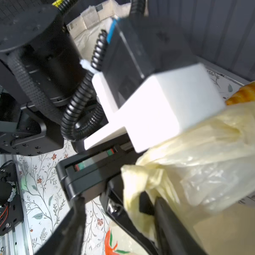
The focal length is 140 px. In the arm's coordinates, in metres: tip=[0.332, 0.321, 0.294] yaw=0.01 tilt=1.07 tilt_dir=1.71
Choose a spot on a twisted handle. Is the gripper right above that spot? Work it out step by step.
Twisted handle: at (146, 183)
Going straight down, the gripper lands at: (120, 206)
Gap right in the picture ≈ 0.021 m
Gap up in the picture ≈ 0.009 m
Picture right, in the arm's axes = (cos(yaw), sin(yaw)) = (cos(0.01), sin(0.01)) = (1.000, 0.010)
Picture up, in the arm's axes = (-sin(yaw), cos(yaw)) = (-0.010, 1.000)
Move = gap right × picture right + gap up × picture up = 0.021 × (1.000, 0.010) + 0.009 × (-0.010, 1.000) = (0.021, 0.009) m
Goal = tip + move = (0.332, 0.321) + (0.021, 0.009) = (0.353, 0.330) m
Length of the move = √(0.021² + 0.009²) = 0.023 m
Lined up (within 0.02 m)? 0.023 ≥ 0.02, so no
